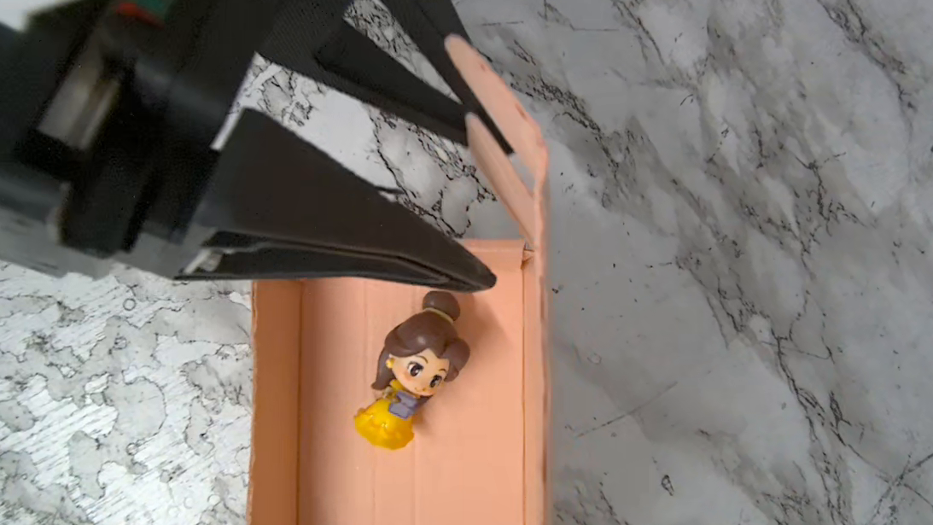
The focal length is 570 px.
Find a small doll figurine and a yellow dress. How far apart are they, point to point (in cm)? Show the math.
Small doll figurine: pixel (422, 358), depth ≈ 22.0 cm
Yellow dress: pixel (388, 429), depth ≈ 22.6 cm
Difference across the image ≈ 3.1 cm
Depth difference = 22.6 − 22.0 = 0.6 cm
Straight-line distance = √(difference across the image² + depth difference²) = √(3.1² + 0.6²) = 3.2 cm
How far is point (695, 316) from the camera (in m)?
0.28
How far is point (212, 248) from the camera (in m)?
0.11
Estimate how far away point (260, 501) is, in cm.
21.1
